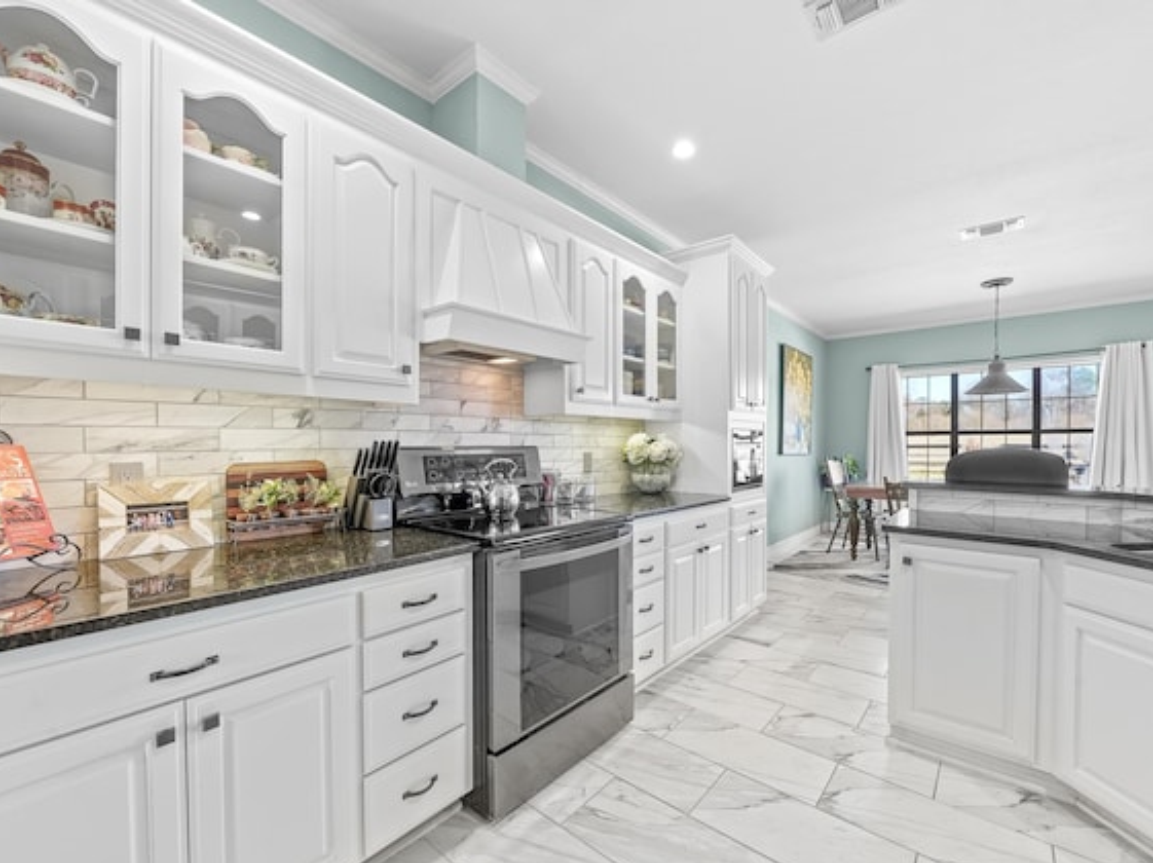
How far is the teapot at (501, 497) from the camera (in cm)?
224.5
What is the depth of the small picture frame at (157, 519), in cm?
161.2
